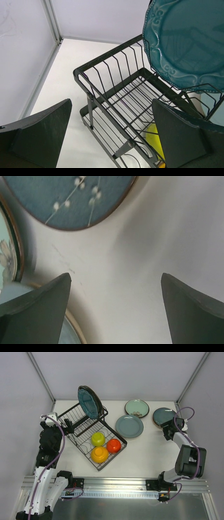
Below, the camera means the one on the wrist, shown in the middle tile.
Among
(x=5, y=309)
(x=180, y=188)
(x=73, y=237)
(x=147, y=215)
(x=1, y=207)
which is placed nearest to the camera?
(x=5, y=309)

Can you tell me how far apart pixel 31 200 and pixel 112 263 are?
0.13 m

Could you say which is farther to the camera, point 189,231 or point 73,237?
point 73,237

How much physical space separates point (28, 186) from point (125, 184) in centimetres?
14.3

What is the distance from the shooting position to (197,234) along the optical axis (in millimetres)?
165

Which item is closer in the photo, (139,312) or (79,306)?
(139,312)

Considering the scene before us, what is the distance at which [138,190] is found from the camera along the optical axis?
0.18 m

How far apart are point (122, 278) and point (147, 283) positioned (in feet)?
0.11

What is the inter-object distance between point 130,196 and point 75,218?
64 mm

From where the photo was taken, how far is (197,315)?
85mm

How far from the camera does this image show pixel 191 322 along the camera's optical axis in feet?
0.30

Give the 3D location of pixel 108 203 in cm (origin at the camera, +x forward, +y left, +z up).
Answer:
(17.5, 0.3, 5.2)

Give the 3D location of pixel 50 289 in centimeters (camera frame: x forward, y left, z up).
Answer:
(11.1, 3.6, -1.7)

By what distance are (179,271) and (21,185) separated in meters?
0.22

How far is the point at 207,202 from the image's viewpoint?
0.502 ft

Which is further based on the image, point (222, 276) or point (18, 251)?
point (18, 251)

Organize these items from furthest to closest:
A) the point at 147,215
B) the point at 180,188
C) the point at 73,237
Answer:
the point at 73,237
the point at 147,215
the point at 180,188

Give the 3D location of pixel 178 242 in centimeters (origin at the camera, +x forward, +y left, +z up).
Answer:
(17.6, -6.2, 1.7)

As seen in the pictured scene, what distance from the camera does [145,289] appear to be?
213 mm

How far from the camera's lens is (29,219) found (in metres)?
0.30

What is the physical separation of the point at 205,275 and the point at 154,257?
51mm

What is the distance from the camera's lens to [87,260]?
25.2 cm

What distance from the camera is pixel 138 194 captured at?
0.605 feet
